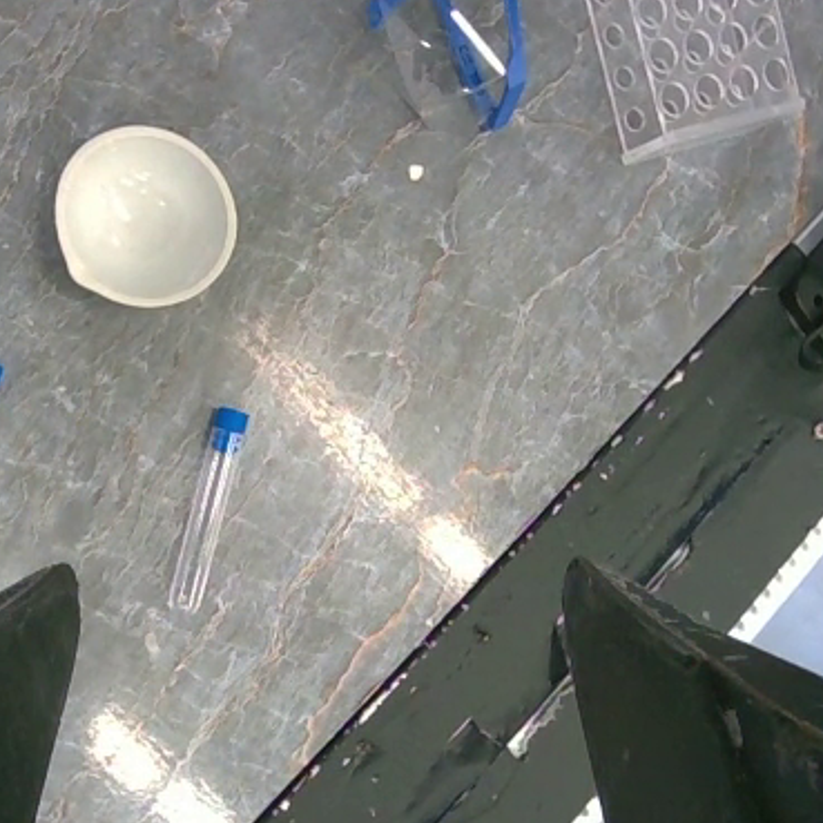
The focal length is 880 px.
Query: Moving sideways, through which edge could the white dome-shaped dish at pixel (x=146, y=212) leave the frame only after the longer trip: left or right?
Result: right
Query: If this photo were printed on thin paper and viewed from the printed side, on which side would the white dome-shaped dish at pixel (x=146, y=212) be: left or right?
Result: left
